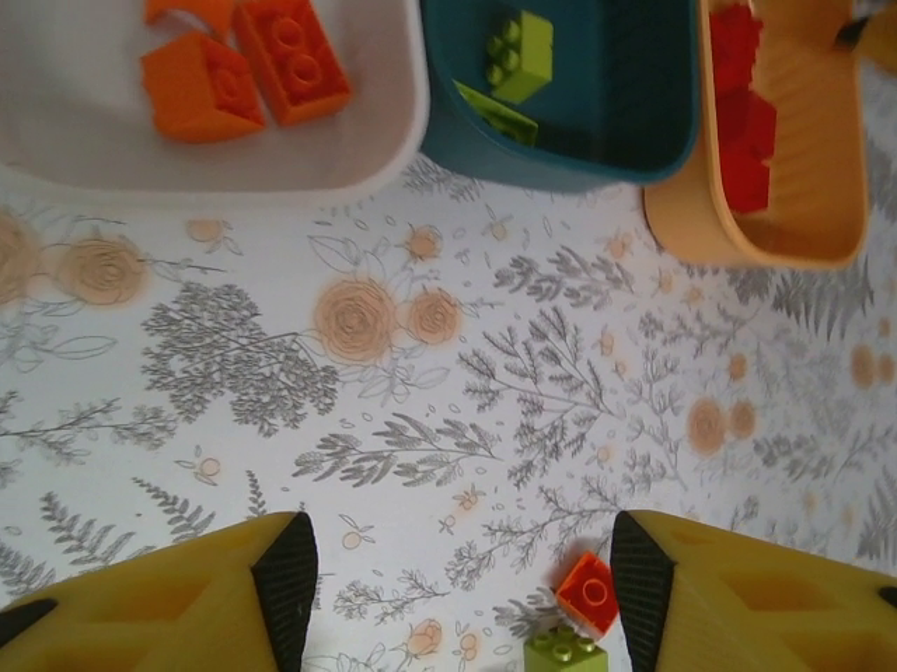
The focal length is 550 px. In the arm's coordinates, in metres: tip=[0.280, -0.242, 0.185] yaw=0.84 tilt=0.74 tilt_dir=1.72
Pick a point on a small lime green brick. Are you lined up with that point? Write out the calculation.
Small lime green brick: at (555, 650)
Where the gripper would land if lowered straight down: (268, 449)
Error right in the image ≈ 0.141 m
Error up in the image ≈ -0.110 m
Image right, in the arm's axes = (cos(yaw), sin(yaw)) = (cos(0.84), sin(0.84)) = (0.667, 0.745)
Image up, in the arm's axes = (-sin(yaw), cos(yaw)) = (-0.745, 0.667)
Move = error right * image right + error up * image up = 0.141 * (0.667, 0.745) + (-0.110) * (-0.745, 0.667) = (0.176, 0.032) m
Goal = tip + move = (0.280, -0.242) + (0.176, 0.032) = (0.456, -0.210) m
Distance to move = sqrt(0.176^2 + 0.032^2) = 0.179 m
Lined up (within 0.02 m)? 0.179 >= 0.02, so no
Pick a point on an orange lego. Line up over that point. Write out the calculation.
Orange lego: at (282, 38)
Where the gripper would land if lowered straight down: (268, 449)
Error right in the image ≈ -0.003 m
Error up in the image ≈ 0.177 m
Image right, in the arm's axes = (cos(yaw), sin(yaw)) = (cos(0.84), sin(0.84)) = (0.667, 0.745)
Image up, in the arm's axes = (-sin(yaw), cos(yaw)) = (-0.745, 0.667)
Move = error right * image right + error up * image up = -0.003 * (0.667, 0.745) + 0.177 * (-0.745, 0.667) = (-0.134, 0.116) m
Goal = tip + move = (0.280, -0.242) + (-0.134, 0.116) = (0.146, -0.126) m
Distance to move = sqrt((-0.134)^2 + 0.116^2) = 0.177 m
Already lined up (within 0.02 m)? 0.177 >= 0.02, so no
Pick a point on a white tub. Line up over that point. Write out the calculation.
White tub: at (81, 146)
Where the gripper would land if lowered straight down: (268, 449)
Error right in the image ≈ -0.075 m
Error up in the image ≈ 0.122 m
Image right, in the arm's axes = (cos(yaw), sin(yaw)) = (cos(0.84), sin(0.84)) = (0.667, 0.745)
Image up, in the arm's axes = (-sin(yaw), cos(yaw)) = (-0.745, 0.667)
Move = error right * image right + error up * image up = -0.075 * (0.667, 0.745) + 0.122 * (-0.745, 0.667) = (-0.141, 0.025) m
Goal = tip + move = (0.280, -0.242) + (-0.141, 0.025) = (0.139, -0.217) m
Distance to move = sqrt((-0.141)^2 + 0.025^2) = 0.143 m
Already lined up (within 0.02 m)? 0.143 >= 0.02, so no
